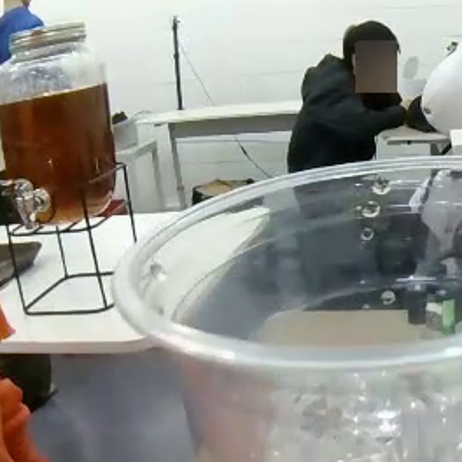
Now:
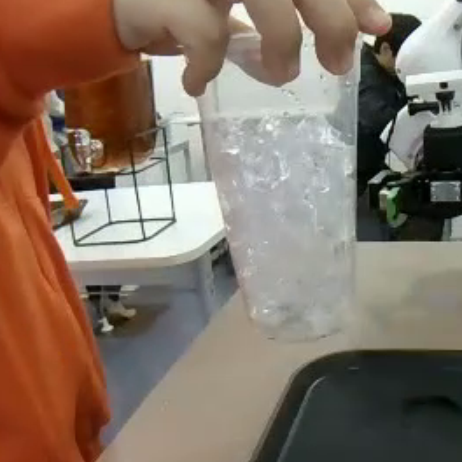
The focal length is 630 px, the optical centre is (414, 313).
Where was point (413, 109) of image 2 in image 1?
[459, 175]
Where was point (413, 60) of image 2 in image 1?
[449, 98]
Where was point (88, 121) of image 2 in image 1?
[31, 166]
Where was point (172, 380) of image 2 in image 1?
out of view
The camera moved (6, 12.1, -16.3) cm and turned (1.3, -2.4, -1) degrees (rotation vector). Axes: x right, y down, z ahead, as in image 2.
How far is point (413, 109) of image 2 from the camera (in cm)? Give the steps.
Same point in image 1: (459, 175)
Lens distortion: too large to triangulate
Estimated depth ≈ 67.6 cm
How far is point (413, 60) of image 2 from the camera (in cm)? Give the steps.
Same point in image 1: (449, 98)
Lens distortion: too large to triangulate
Estimated depth ≈ 73.8 cm
